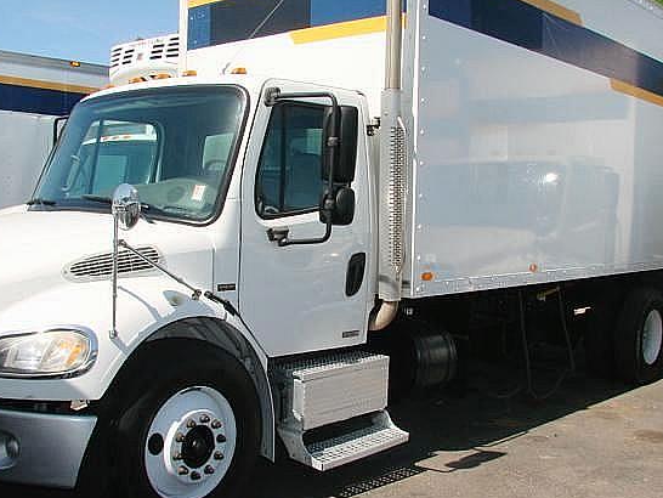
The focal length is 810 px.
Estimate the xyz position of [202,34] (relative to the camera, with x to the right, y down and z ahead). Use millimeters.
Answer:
(-996, -1650, 6201)

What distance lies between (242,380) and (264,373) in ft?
0.85

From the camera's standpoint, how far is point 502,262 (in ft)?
19.5

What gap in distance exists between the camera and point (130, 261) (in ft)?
13.3

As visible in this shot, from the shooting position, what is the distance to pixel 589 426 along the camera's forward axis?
674cm

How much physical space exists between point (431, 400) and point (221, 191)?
3839mm

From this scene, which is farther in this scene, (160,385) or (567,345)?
(567,345)

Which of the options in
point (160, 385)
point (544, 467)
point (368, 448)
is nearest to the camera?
point (160, 385)

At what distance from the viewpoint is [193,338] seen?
420 centimetres

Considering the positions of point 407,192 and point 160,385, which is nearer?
point 160,385

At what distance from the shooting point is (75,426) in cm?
359

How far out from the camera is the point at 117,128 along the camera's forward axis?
4981mm

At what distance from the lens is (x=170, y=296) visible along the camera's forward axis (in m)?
4.04

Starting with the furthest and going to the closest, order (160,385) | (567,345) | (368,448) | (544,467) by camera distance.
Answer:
(567,345) → (544,467) → (368,448) → (160,385)

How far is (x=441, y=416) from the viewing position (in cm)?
692

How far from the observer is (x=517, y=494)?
5.05m

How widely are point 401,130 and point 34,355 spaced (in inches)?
101

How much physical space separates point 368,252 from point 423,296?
0.49 metres

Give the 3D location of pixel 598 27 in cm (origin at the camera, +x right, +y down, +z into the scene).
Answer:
(233, -194, 711)

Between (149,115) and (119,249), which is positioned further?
(149,115)

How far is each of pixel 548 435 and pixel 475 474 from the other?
50.1 inches

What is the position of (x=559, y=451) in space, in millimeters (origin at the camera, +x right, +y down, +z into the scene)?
(1677, 1490, 6019)

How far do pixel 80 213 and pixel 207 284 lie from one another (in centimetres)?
92
